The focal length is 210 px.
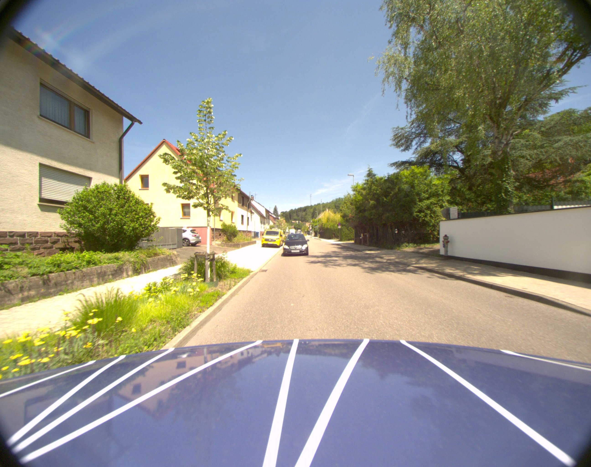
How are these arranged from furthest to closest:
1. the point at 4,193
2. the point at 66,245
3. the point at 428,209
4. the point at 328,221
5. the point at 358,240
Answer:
the point at 328,221, the point at 358,240, the point at 428,209, the point at 66,245, the point at 4,193

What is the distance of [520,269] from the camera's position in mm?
6425

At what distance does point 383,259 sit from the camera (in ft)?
39.3

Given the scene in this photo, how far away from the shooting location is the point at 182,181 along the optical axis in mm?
5405

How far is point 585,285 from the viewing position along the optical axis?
16.3ft

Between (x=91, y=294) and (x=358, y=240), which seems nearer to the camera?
(x=91, y=294)

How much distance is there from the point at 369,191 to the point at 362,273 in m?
8.69

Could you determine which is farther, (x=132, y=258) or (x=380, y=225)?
(x=380, y=225)

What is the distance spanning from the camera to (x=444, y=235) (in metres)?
9.67

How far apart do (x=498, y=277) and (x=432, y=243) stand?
8606 millimetres

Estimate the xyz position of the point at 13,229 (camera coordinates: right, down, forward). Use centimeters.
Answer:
(-843, -18, 618)

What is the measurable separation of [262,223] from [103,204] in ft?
140

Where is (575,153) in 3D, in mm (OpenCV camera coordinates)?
(15832, -4696, 11792)

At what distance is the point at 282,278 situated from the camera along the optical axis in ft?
25.9

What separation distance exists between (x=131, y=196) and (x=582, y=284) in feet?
46.2

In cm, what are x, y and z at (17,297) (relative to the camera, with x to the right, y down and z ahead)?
(-558, 122, 415)

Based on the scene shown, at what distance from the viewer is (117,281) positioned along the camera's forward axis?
6.45 meters

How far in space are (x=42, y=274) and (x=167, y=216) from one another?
17077mm

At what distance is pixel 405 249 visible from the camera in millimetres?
14523

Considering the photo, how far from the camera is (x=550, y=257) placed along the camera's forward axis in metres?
5.64

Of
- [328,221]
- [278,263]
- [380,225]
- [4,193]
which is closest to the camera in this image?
[4,193]

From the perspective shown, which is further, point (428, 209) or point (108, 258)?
point (428, 209)

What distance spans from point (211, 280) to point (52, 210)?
626cm
